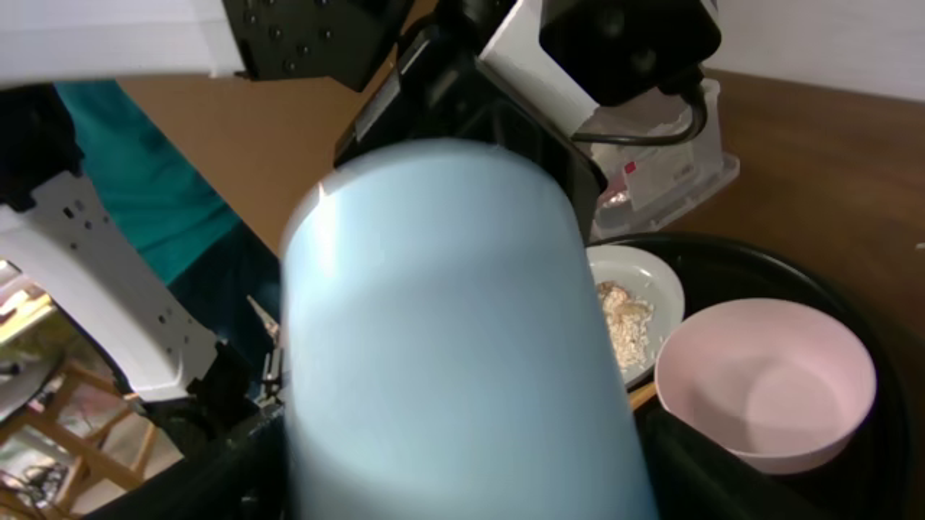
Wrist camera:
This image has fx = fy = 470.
The plate @ (625, 266) sits toward which compass direction, west or east, if this photo was taken with the camera level and looking south?
West.

Were the photo reflected across its horizontal midline, where would the black tray @ (856, 488) end up, right or left?
Right.

Assuming grippers parked at each side edge of the image and the closer one picks things up, will the right gripper pick up the plate @ (625, 266)?
Yes.

